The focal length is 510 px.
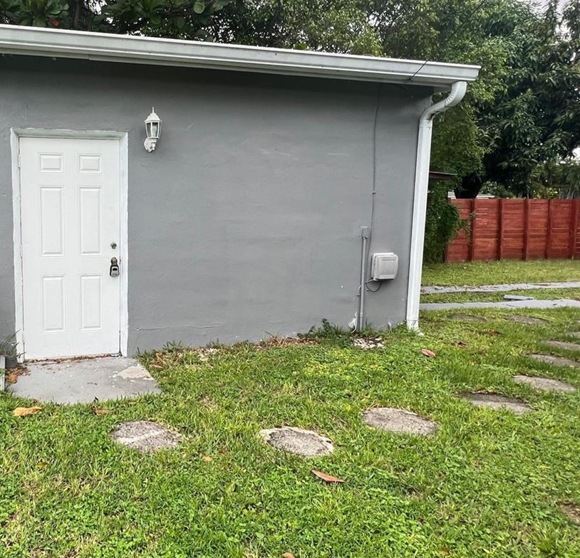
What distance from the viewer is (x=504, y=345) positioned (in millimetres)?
5404

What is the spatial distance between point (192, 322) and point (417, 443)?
2.41 metres

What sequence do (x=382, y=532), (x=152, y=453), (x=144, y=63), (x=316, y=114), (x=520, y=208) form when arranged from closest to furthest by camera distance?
(x=382, y=532), (x=152, y=453), (x=144, y=63), (x=316, y=114), (x=520, y=208)

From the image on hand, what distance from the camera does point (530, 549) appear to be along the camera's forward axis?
2224mm

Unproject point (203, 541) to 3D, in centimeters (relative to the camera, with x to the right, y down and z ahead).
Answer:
(-36, 107, 210)

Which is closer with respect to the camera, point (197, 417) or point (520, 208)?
point (197, 417)

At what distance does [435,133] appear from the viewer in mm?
12084

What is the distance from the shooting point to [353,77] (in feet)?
15.6

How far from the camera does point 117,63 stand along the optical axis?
13.5ft

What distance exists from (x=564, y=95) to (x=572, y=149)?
1.71 metres

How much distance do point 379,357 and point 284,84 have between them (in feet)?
8.77

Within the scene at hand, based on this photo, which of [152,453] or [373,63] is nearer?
[152,453]

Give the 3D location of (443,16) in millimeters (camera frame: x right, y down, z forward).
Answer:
(3183, -5520, 10842)

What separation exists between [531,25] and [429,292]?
1182 cm

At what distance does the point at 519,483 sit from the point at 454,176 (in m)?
10.2

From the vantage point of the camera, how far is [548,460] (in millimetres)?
2990

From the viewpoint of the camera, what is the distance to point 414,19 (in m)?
10.5

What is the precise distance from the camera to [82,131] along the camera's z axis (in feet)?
13.5

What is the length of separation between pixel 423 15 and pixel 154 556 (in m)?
11.0

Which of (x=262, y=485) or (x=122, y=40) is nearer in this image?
(x=262, y=485)

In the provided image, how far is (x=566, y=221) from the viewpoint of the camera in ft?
47.6

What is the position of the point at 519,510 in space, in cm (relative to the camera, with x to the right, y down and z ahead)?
(104, 106, 249)

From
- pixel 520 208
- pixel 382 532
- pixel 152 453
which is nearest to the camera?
pixel 382 532
